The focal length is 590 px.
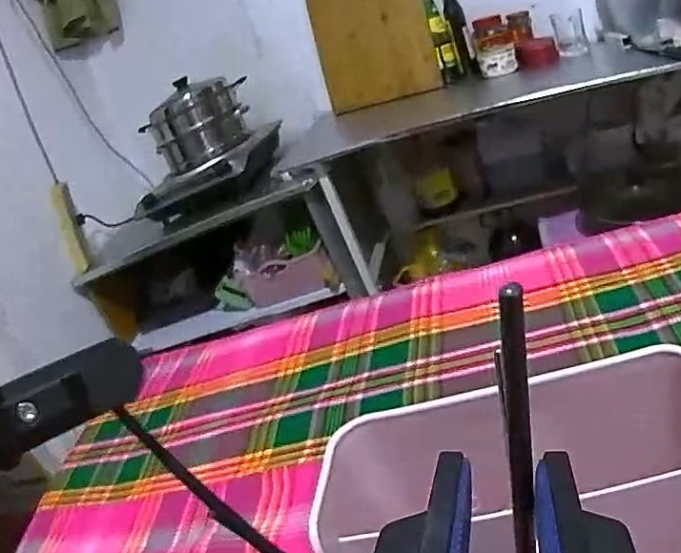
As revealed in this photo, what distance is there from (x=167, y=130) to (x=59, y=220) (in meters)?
0.374

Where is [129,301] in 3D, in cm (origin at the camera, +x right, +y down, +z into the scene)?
(-61.0, 6.0, 160.3)

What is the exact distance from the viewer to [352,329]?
1.941 feet

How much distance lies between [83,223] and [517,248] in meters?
1.211

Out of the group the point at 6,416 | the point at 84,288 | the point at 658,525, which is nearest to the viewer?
the point at 6,416

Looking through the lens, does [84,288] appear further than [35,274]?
Yes

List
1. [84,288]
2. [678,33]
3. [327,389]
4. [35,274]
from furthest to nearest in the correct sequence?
[84,288] > [35,274] > [678,33] > [327,389]

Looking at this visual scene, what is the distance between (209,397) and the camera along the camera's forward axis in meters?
0.602

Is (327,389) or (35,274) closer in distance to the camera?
(327,389)

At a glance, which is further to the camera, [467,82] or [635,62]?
[467,82]

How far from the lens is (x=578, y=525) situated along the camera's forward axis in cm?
8.5

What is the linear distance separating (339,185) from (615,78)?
63.5cm

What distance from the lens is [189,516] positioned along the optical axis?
0.446 metres

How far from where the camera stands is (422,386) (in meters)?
0.458

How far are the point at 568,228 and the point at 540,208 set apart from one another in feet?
0.470

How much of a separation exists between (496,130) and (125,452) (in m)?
1.216

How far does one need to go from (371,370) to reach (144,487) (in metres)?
0.245

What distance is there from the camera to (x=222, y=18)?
157.4 cm

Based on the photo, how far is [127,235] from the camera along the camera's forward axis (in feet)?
5.088

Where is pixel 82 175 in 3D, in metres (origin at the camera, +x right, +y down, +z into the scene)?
(-0.757, -0.292, 1.562)

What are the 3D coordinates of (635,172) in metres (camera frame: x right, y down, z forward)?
(0.700, -0.268, 1.280)

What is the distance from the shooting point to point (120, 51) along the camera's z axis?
166.0cm

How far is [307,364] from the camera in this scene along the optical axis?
57.2 cm
